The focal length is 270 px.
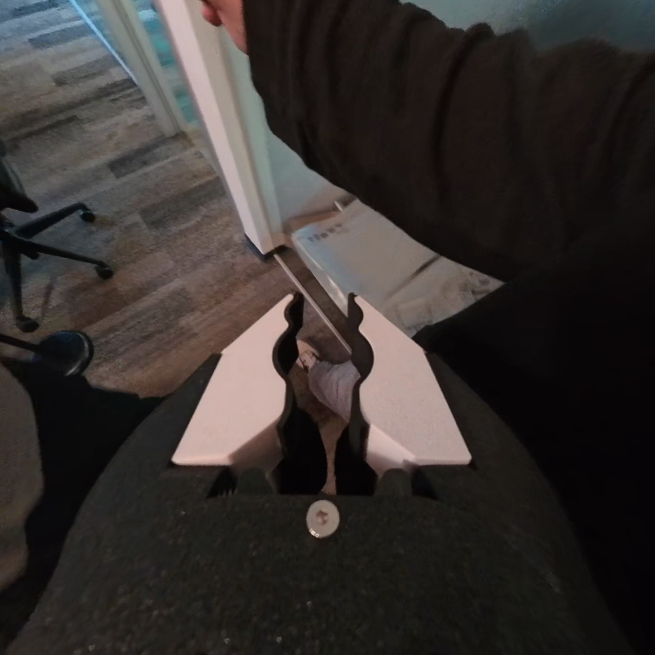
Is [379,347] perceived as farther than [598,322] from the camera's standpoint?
No

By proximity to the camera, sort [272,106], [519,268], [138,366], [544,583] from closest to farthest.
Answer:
1. [544,583]
2. [519,268]
3. [272,106]
4. [138,366]

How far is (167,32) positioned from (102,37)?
2.318 meters

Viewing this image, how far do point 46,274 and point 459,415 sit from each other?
1960 mm

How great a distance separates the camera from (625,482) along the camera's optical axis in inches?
4.30

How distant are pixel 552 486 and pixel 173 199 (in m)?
1.921

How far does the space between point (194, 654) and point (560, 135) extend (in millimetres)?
220

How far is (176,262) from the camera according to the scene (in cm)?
142.4

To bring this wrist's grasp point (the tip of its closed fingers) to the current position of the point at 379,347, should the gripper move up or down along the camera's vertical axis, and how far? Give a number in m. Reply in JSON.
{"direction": "down", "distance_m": 0.022}

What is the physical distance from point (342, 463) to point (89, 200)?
2.107 m

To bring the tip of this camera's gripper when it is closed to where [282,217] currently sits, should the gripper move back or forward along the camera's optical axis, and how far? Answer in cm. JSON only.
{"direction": "forward", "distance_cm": 109.4}

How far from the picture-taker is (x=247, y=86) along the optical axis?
75.3 cm

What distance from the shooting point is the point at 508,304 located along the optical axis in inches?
6.81

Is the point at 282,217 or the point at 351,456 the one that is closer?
the point at 351,456

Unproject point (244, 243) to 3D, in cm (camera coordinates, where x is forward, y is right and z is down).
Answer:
(147.8, -44.5, -45.2)

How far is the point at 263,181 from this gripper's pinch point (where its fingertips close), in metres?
1.059

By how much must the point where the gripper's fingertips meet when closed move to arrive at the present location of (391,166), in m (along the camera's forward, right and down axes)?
(0.031, 0.042, -0.093)

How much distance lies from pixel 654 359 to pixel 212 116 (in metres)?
1.077

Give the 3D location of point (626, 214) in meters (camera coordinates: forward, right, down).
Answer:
(0.131, 0.142, -0.054)

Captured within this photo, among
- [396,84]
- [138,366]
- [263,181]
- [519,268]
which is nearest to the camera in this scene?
[396,84]

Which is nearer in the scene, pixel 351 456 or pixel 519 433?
pixel 351 456

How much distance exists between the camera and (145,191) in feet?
5.188

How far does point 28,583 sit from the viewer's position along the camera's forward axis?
0.171 meters

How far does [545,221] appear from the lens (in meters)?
0.156

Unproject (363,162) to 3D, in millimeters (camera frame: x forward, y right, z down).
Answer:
(192, 25, -115)

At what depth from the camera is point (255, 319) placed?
52.47 inches

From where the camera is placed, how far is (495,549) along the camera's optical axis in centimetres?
4.6
